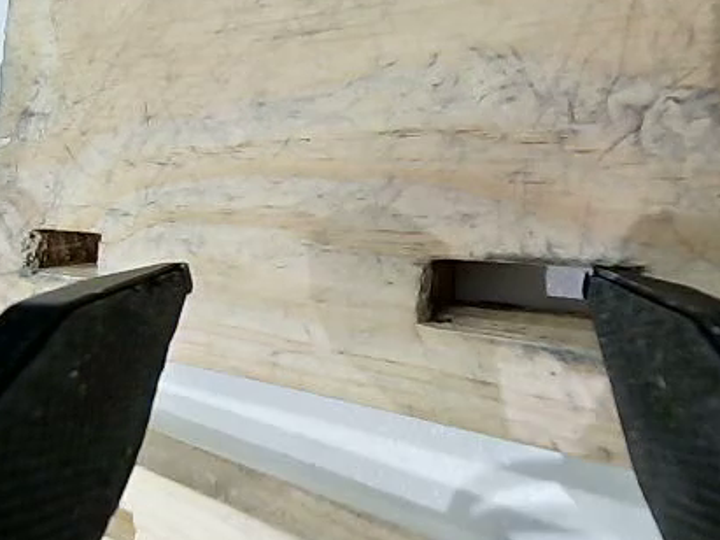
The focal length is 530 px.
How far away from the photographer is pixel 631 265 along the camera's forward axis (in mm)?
90

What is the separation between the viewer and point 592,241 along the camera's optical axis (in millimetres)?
92

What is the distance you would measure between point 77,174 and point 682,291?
0.537ft

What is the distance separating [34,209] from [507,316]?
0.15m

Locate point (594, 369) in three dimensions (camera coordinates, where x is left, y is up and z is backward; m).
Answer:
(-0.042, -0.018, -0.092)

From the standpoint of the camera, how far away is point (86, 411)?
0.237 ft

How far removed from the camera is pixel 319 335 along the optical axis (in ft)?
0.40

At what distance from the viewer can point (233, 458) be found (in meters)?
0.16

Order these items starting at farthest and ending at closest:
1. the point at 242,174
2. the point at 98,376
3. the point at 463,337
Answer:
the point at 242,174 > the point at 463,337 > the point at 98,376

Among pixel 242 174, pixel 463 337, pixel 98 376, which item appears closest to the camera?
pixel 98 376

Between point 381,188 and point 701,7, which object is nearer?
point 701,7

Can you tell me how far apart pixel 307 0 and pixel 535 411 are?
105mm

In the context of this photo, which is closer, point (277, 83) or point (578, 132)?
point (578, 132)

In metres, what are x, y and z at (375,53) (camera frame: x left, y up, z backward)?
(-0.004, 0.048, -0.116)

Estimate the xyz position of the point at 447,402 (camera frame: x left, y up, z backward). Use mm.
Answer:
(-18, -26, -105)

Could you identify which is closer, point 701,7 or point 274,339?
point 701,7

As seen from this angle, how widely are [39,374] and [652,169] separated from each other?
95 mm

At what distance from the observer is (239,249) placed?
0.438ft

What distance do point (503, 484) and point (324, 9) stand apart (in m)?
0.12

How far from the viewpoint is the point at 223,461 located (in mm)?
154

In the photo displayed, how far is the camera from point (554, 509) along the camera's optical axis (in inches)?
4.39

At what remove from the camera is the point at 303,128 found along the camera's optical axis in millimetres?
125

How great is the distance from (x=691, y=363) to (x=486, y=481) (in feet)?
0.23
